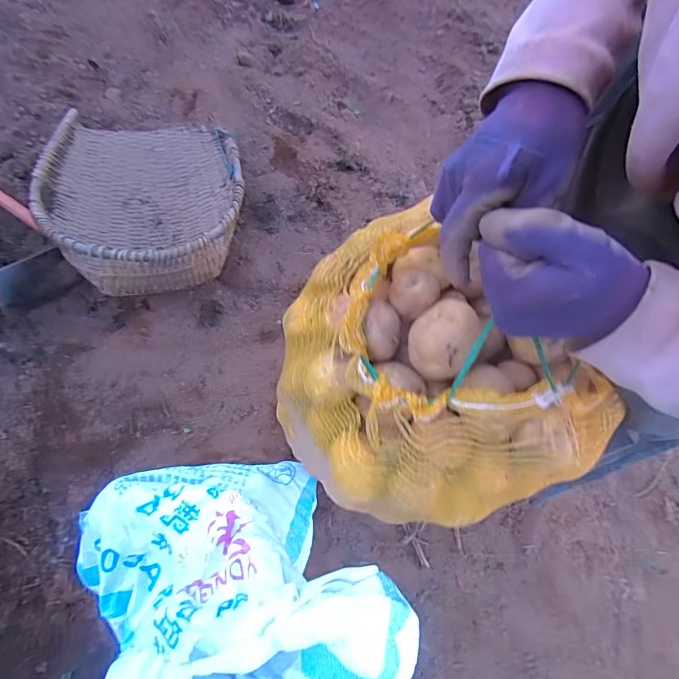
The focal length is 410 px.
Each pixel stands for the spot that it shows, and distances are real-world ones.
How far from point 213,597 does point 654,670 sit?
4.096 ft

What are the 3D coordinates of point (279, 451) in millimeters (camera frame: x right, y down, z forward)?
(-150, 279, 1031)

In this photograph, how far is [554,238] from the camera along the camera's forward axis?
0.712ft

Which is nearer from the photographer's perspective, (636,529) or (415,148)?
(636,529)

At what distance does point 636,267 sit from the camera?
217mm

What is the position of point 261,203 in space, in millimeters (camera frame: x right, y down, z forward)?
(-234, -410, 1243)

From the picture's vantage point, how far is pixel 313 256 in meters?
1.205

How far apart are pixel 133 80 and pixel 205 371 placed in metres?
1.067

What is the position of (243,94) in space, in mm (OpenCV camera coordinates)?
(-315, -801, 1349)

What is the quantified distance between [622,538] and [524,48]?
1.315 metres

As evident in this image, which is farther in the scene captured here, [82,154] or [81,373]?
[82,154]

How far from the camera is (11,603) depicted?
902mm

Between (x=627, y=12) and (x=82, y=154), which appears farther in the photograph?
(x=82, y=154)

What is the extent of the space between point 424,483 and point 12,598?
1.069 metres

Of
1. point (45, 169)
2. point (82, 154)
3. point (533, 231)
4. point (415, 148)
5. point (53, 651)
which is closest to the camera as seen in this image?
point (533, 231)

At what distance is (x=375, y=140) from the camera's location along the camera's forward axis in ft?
4.660

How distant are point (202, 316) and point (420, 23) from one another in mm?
1463

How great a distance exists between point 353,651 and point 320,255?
0.989m

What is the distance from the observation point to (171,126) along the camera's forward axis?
4.272ft

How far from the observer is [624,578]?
3.537ft

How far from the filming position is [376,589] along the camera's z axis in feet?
1.361

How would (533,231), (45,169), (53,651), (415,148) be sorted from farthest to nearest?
(415,148), (45,169), (53,651), (533,231)

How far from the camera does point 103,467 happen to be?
97.7 centimetres
